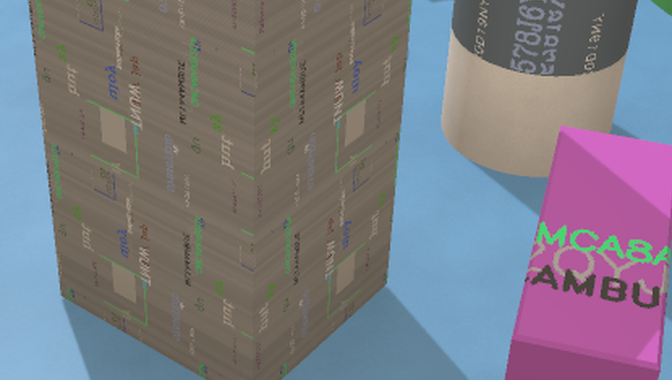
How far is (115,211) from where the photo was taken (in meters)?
0.332

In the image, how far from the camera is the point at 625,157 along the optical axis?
0.273 m

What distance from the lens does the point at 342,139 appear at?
12.65 inches

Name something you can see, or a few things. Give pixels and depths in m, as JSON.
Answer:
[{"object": "box", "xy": [580, 359], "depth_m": 0.224}]

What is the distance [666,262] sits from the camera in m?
0.244

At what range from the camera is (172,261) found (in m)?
0.327
